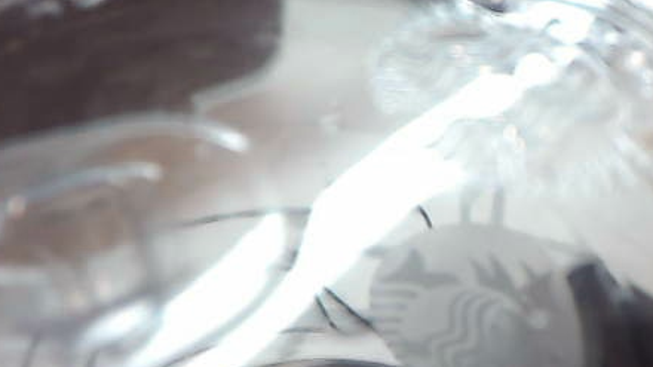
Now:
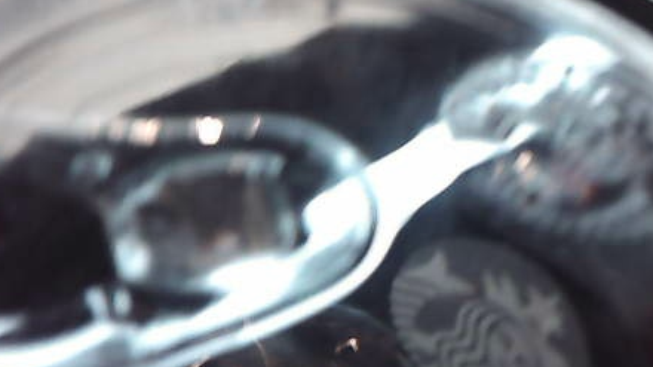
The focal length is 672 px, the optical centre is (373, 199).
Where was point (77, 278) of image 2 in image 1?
out of view
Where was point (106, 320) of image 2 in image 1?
out of view
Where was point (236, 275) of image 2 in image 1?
out of view
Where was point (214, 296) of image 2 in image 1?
out of view
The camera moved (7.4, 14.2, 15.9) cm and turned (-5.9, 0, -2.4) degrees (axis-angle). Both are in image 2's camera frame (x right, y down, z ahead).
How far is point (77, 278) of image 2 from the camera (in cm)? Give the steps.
Match in image 1: out of view, so can't triangulate
Depth ≈ 19.2 cm
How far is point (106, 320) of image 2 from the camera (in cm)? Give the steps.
Match in image 1: out of view, so can't triangulate
Depth ≈ 18.4 cm
